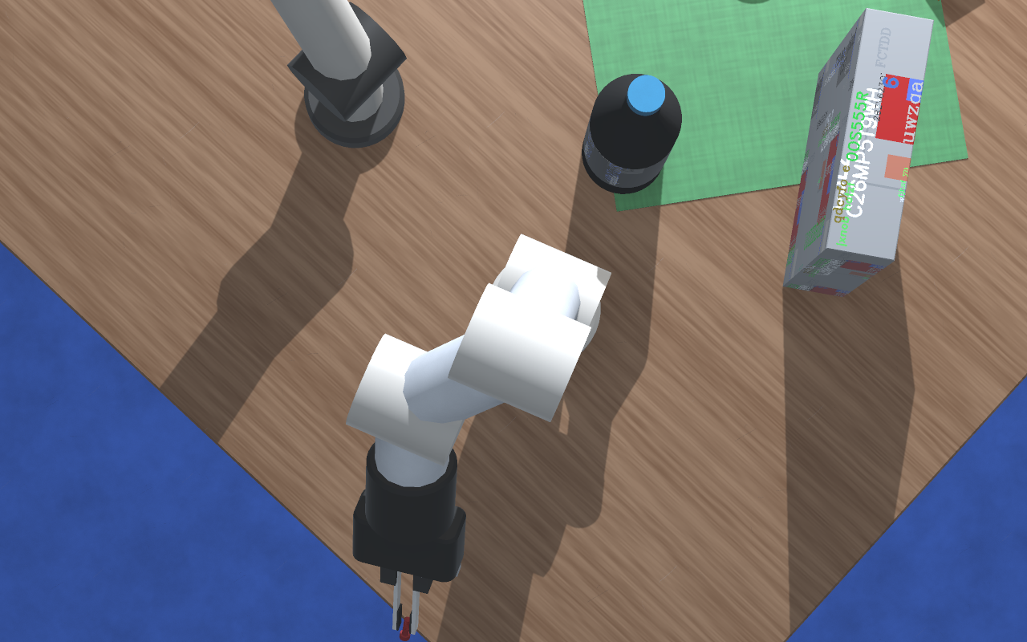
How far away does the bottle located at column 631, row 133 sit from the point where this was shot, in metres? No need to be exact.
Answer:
2.2 meters
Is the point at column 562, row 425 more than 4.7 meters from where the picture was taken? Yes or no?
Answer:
no
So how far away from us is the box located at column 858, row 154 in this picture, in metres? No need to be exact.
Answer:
2.1 meters
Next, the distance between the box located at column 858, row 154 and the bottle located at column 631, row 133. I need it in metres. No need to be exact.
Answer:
0.2 meters
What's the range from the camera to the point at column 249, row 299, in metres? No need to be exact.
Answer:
2.4 meters
